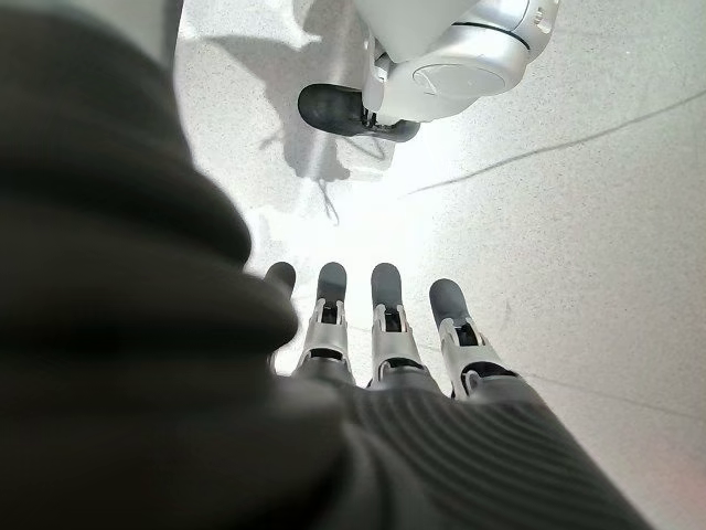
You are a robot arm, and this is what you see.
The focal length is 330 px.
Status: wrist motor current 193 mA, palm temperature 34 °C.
Q1. Depth comparison between pixel <656, 267> and pixel <429, 92>: which is farther?
A1. pixel <656, 267>

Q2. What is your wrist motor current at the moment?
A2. My wrist motor current is 193 mA.

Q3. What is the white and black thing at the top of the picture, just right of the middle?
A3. It looks like a white robot part with a rounded black piece at its end, possibly a foot.

Q4. Which one is farther, camera-wise: the grey floor @ <597, 199> or pixel <460, 87>?
A4. the grey floor @ <597, 199>

Q5. distance from camera to pixel <669, 465>? (in centimeters) Roughly is fine.
A5. ~59 centimetres

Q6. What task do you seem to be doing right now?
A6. No clear task is visible, as your open hand is just held over a bare surface with nothing in its grasp.

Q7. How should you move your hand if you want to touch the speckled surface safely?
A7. Lower the hand slowly and stop at light contact, so the fingertips aren't jammed against the hard surface.

